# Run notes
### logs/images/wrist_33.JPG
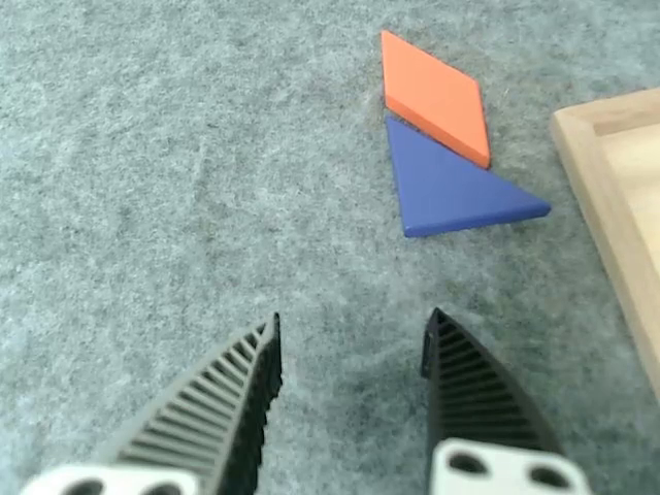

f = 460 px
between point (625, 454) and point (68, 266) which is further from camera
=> point (68, 266)
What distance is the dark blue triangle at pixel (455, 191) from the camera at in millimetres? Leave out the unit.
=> 161
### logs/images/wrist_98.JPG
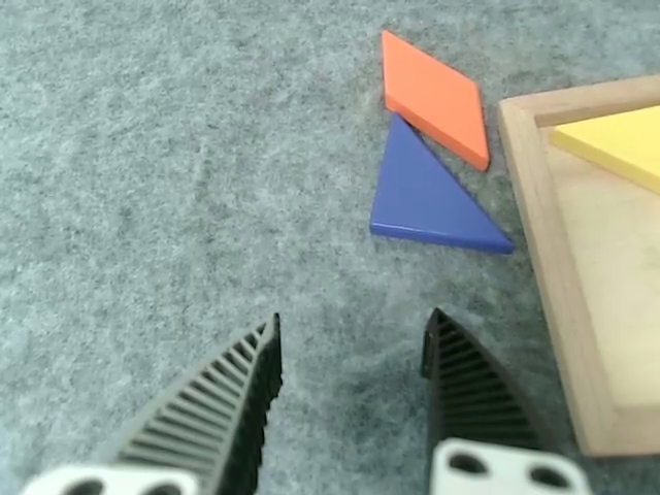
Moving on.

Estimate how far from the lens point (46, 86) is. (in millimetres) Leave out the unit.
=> 223
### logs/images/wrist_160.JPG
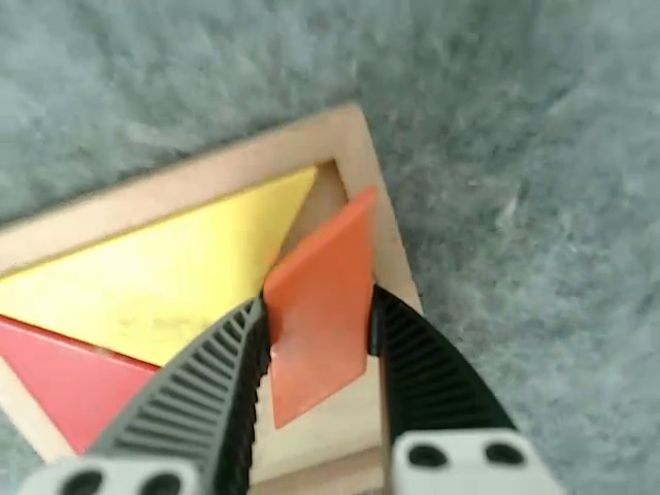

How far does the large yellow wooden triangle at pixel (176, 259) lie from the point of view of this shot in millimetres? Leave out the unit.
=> 122
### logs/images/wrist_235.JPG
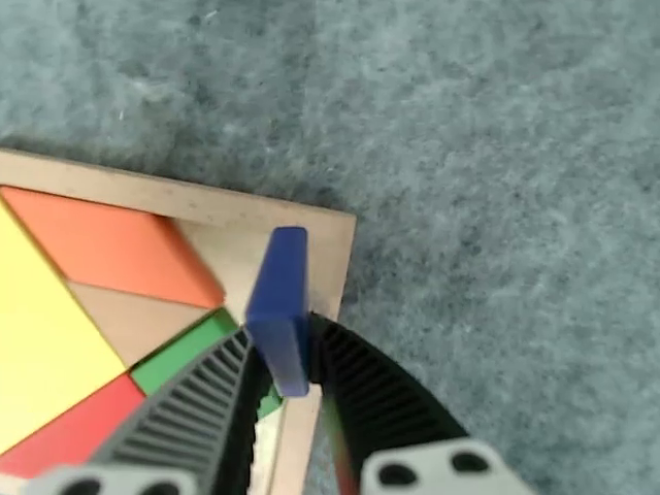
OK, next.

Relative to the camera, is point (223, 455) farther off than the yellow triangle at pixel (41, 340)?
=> nope
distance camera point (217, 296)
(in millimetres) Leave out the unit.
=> 144
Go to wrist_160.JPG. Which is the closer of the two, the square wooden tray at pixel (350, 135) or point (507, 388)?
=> square wooden tray at pixel (350, 135)
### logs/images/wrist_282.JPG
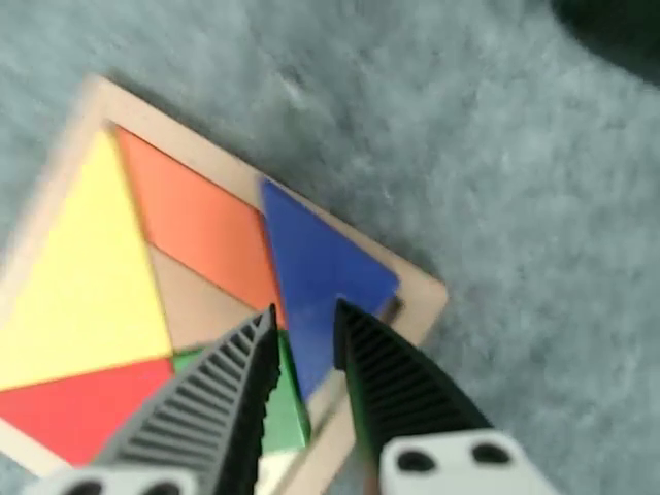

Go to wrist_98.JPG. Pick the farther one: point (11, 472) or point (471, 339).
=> point (11, 472)
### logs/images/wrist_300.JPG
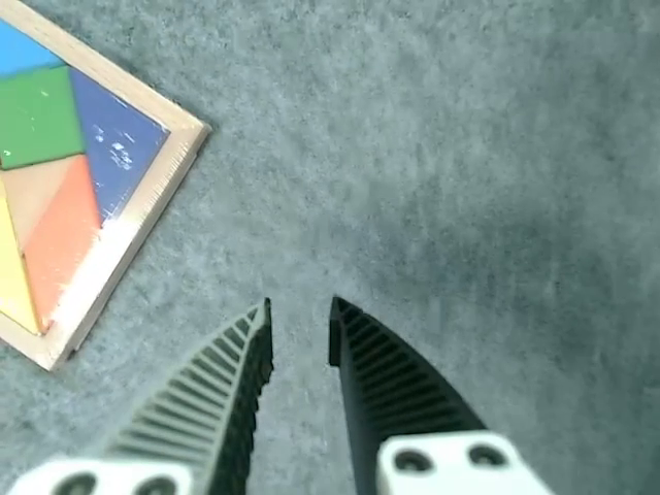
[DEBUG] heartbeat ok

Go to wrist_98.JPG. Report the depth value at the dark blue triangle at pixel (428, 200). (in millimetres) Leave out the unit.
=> 162
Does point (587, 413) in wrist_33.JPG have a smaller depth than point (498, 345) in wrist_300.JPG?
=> yep
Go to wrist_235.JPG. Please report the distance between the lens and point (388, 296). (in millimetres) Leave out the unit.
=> 143
